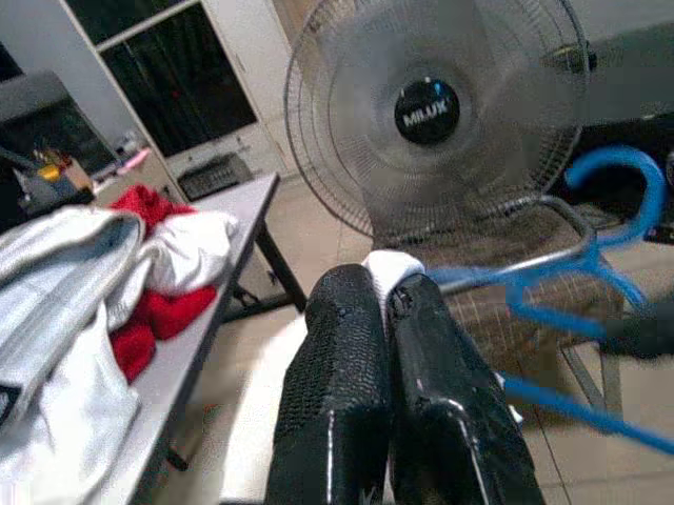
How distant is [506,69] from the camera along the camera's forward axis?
62.3 cm

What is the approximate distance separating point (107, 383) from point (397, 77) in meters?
0.548

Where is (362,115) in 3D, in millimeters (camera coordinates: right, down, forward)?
(36, -223, 665)

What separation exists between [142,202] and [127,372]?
20.6 cm

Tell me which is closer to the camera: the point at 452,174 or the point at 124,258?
the point at 124,258

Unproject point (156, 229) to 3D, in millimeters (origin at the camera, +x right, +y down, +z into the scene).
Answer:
(-208, -33, 485)

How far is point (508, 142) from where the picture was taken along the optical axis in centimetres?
68.7

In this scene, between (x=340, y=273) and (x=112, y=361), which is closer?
(x=340, y=273)

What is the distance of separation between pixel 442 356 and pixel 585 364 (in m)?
1.138

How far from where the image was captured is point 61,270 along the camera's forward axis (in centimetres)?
37.8

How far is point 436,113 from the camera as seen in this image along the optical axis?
25.28 inches

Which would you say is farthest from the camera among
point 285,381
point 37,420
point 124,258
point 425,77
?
point 425,77

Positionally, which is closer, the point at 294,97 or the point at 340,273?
the point at 340,273

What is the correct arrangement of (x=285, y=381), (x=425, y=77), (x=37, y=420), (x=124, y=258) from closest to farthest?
(x=285, y=381) → (x=37, y=420) → (x=124, y=258) → (x=425, y=77)

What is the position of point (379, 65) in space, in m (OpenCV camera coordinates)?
(0.060, -0.290, 0.640)

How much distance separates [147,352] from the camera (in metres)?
0.410

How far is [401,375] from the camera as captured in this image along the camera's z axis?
0.063m

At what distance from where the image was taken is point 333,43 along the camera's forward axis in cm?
64.9

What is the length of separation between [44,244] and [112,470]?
0.658 feet

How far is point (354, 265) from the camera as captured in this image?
90 millimetres

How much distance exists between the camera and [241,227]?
0.608 metres

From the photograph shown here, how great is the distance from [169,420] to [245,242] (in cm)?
27.4
